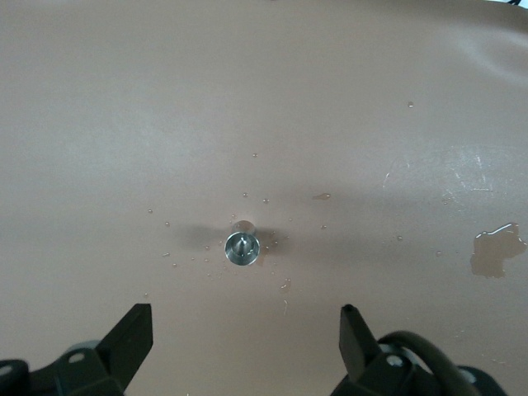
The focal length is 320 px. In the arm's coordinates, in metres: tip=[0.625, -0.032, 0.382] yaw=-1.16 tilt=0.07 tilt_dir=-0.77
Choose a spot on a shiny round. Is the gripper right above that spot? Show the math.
Shiny round: at (246, 249)
Spot straight below the gripper: (246, 232)
Offset right in the image ≈ -0.001 m
Offset up in the image ≈ -0.022 m
Image right, in the arm's axes = (cos(yaw), sin(yaw)) = (cos(-1.16), sin(-1.16)) = (0.399, -0.917)
Image up, in the arm's axes = (-sin(yaw), cos(yaw)) = (0.917, 0.399)
Move = offset right × image right + offset up × image up = -0.001 × (0.399, -0.917) + (-0.022) × (0.917, 0.399) = (-0.021, -0.008) m
New position = tip + move = (0.625, -0.032) + (-0.021, -0.008) = (0.604, -0.040) m
Length of the move = √((-0.021)² + (-0.008)²) = 0.022 m
Lined up (within 0.02 m)? 0.022 ≥ 0.02, so no
